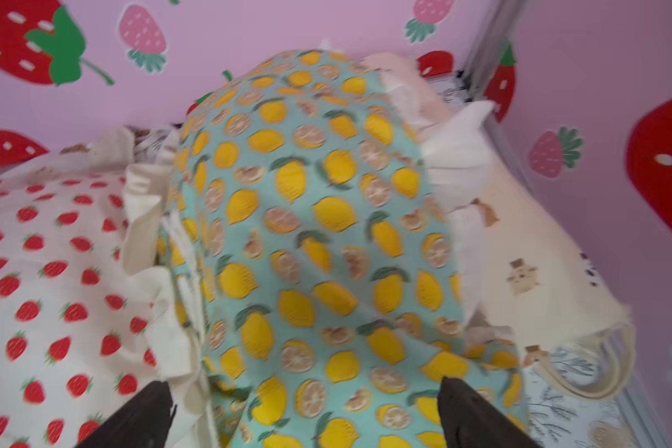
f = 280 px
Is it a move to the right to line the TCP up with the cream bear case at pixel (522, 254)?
Yes.

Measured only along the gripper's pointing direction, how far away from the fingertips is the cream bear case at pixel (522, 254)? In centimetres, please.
Approx. 17.8 centimetres.

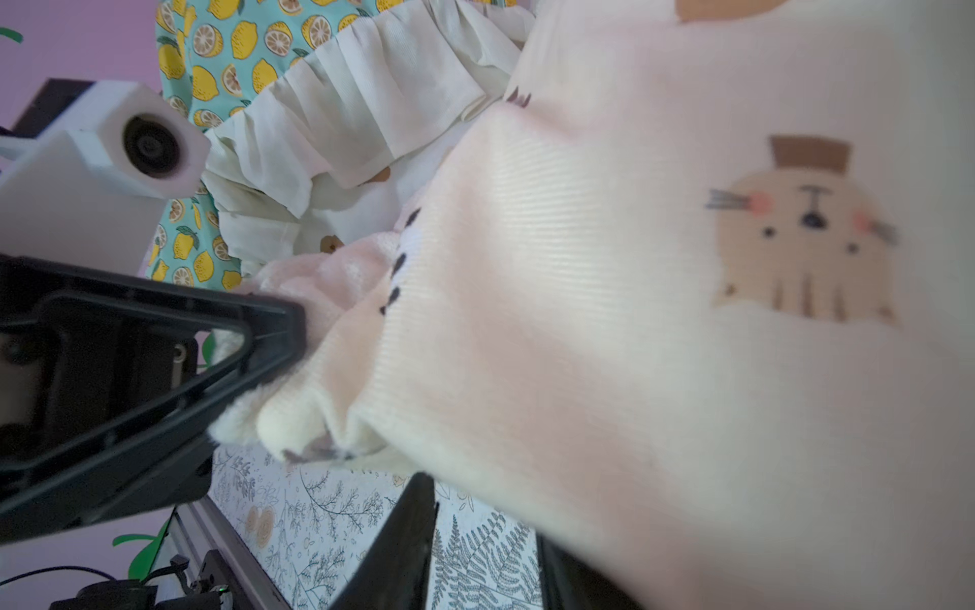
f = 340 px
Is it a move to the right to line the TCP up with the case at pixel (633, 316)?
Yes.

